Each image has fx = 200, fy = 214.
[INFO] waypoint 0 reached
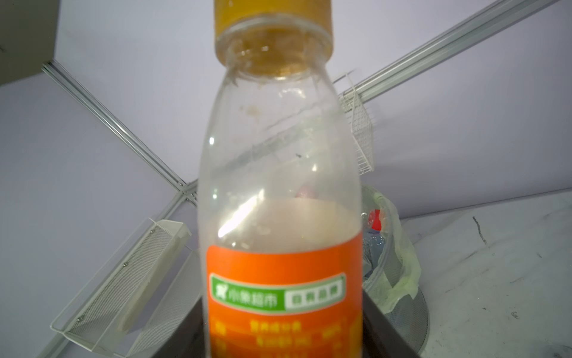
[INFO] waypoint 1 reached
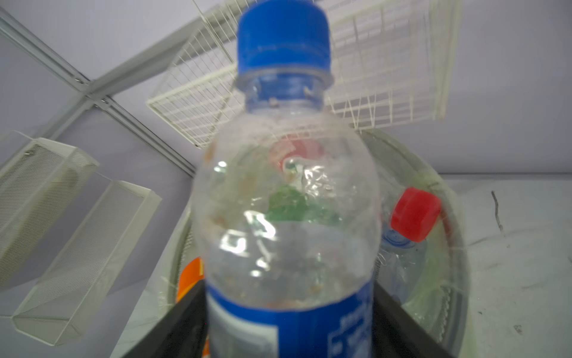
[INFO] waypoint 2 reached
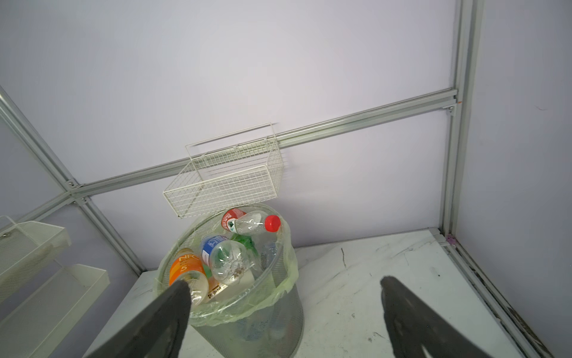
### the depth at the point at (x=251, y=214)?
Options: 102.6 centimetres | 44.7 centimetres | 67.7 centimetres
44.7 centimetres

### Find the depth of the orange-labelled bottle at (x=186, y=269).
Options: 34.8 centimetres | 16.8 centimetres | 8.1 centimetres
34.8 centimetres

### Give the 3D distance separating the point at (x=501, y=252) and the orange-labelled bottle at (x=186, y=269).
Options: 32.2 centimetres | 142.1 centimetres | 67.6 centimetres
67.6 centimetres

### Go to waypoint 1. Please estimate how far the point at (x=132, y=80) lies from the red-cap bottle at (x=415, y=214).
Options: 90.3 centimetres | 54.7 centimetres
54.7 centimetres

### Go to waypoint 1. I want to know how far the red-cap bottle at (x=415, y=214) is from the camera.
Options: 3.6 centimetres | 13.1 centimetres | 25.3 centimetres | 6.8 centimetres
13.1 centimetres

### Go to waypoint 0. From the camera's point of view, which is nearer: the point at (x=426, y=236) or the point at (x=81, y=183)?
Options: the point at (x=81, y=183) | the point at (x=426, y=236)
the point at (x=426, y=236)

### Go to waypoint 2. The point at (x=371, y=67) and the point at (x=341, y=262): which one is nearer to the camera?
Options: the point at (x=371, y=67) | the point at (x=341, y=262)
the point at (x=371, y=67)

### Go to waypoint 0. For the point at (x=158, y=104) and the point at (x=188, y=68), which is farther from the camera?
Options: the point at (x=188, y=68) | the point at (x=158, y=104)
the point at (x=158, y=104)

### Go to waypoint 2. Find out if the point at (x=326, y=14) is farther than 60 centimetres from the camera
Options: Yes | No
No

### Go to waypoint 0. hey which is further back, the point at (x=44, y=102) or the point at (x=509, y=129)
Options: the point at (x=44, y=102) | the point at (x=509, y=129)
the point at (x=44, y=102)

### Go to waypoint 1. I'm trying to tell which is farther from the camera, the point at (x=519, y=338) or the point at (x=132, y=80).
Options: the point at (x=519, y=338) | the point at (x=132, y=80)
the point at (x=132, y=80)

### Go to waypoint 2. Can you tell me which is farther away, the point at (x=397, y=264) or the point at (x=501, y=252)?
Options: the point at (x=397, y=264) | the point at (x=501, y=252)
the point at (x=397, y=264)

